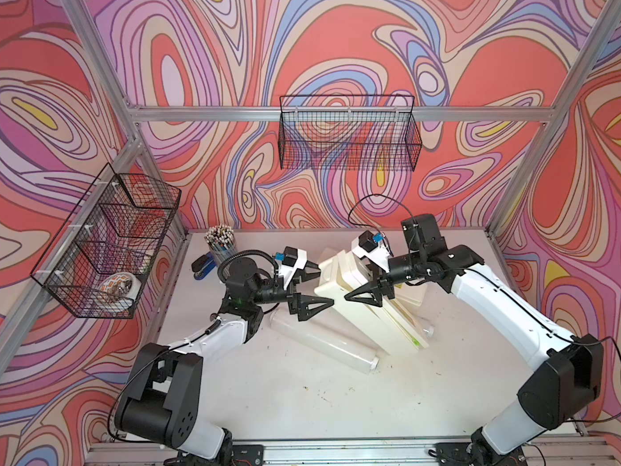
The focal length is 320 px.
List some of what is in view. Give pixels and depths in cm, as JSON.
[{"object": "pencil cup", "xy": [220, 239], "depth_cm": 95.0}, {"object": "tape roll in basket", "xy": [124, 284], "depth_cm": 74.3}, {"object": "blue stapler", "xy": [203, 264], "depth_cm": 107.3}]
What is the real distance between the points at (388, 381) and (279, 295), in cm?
38.4
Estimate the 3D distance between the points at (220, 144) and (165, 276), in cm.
49.9
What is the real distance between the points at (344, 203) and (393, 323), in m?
0.562
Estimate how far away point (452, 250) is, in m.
0.621
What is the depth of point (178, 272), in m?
1.126
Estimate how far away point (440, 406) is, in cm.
84.3
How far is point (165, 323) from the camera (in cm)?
99.4
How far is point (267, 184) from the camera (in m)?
1.119
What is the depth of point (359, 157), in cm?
104.7
